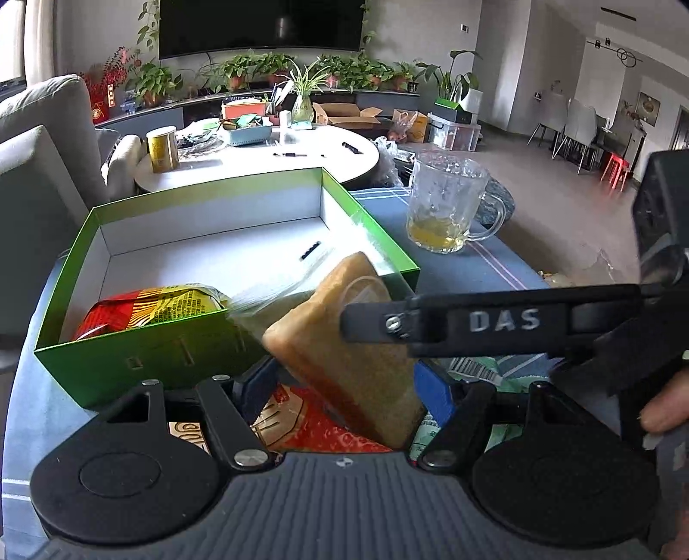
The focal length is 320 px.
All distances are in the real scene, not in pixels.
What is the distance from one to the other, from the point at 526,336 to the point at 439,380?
3.7 centimetres

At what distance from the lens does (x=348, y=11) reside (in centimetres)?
187.8

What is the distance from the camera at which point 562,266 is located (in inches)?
57.05

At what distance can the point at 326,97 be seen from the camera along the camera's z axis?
85.73 inches

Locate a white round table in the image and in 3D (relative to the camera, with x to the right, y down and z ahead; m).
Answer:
[258,160], at (-0.233, -0.346, 0.809)

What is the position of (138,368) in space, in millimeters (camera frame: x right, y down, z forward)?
(-132, 52, 174)

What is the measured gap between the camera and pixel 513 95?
3.221 m

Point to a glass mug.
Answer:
[448,203]

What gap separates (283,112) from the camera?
105.7 centimetres

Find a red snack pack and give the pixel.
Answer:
(318, 427)

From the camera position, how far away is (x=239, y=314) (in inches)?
6.60

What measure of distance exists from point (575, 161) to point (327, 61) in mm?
3559

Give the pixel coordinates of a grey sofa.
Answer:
[38,142]

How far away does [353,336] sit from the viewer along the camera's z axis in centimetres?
13.7

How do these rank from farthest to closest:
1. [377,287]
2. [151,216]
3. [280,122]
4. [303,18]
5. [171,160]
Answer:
[303,18] > [280,122] > [171,160] > [151,216] > [377,287]

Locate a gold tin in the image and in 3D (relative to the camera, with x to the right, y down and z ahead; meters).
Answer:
[163,149], at (-0.484, -0.371, 0.711)

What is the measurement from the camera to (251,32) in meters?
1.727

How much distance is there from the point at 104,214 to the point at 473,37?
3782 mm

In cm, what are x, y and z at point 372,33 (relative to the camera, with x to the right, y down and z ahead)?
(23.8, -214.6, 209.8)

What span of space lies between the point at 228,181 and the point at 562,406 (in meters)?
0.342

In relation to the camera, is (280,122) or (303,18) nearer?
(280,122)

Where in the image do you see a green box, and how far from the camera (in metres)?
(141, 362), 0.172 metres

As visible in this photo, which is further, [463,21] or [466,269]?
[463,21]
